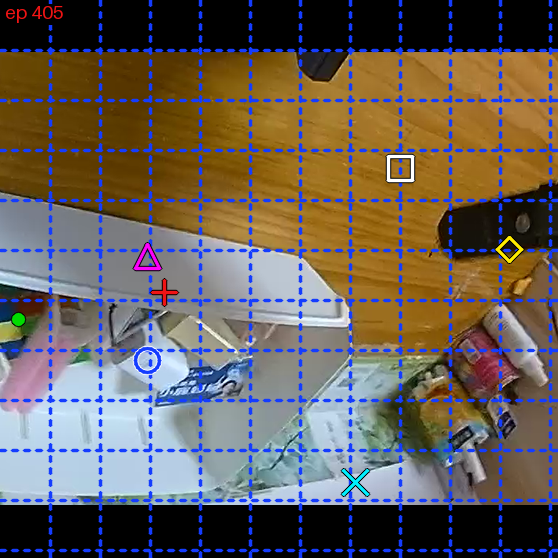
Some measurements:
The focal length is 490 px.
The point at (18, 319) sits 10 inches from the camera.
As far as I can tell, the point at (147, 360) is 12 inches from the camera.
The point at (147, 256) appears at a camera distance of 11 inches.
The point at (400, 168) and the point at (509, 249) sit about 9 inches from each other.
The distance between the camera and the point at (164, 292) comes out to 10 inches.
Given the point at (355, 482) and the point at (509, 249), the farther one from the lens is the point at (355, 482).
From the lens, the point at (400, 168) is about 15 inches away.
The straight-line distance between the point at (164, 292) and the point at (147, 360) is 4 inches.
